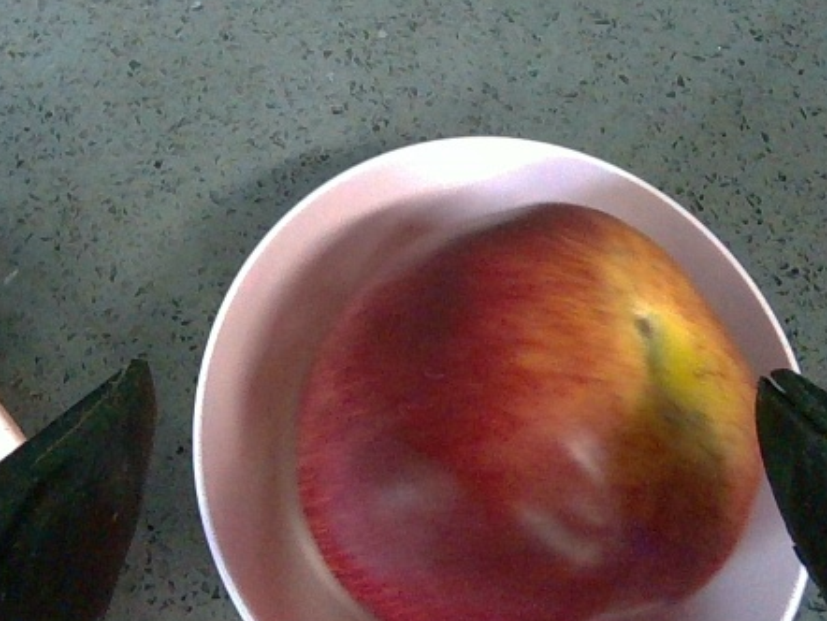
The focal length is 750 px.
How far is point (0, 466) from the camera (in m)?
0.079
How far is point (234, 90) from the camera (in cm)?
22.5
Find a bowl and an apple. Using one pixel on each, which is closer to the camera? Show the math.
Bowl: pixel (416, 195), depth: about 17.4 cm
Apple: pixel (528, 449), depth: about 10.6 cm
Comparison: 10.6 < 17.4
Closer: apple
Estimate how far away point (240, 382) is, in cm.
14.4
